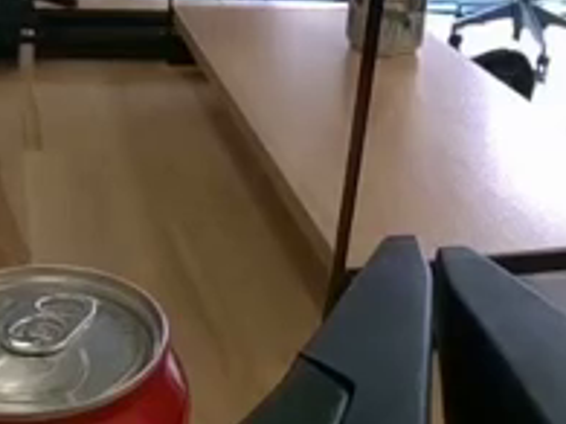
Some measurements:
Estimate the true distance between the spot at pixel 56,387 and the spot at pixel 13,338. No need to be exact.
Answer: ~18 millimetres
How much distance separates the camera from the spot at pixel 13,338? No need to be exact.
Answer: ~201 millimetres
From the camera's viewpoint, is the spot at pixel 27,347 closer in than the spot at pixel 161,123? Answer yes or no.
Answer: Yes
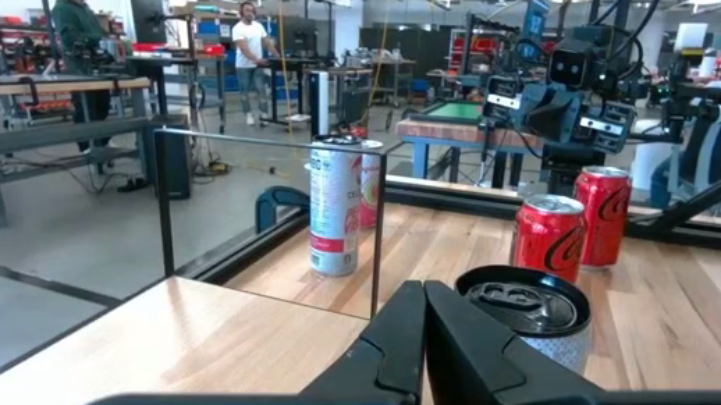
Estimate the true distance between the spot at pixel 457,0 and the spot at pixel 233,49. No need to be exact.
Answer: ~2373 millimetres
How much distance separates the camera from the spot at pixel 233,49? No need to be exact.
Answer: ~4904 millimetres
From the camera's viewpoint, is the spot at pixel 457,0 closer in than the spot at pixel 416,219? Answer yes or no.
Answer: No
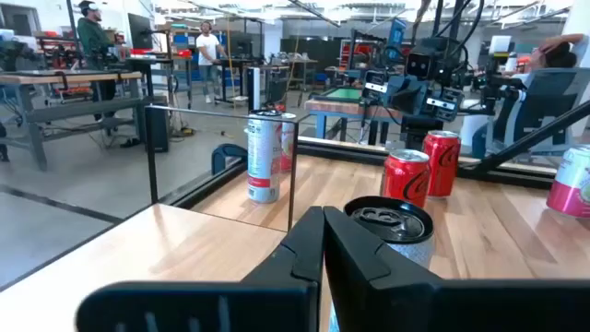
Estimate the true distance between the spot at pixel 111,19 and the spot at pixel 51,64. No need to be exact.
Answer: ~1388 millimetres
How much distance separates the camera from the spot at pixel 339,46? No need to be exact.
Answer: ~4526 millimetres
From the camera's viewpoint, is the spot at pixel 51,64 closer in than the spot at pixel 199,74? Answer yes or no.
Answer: Yes
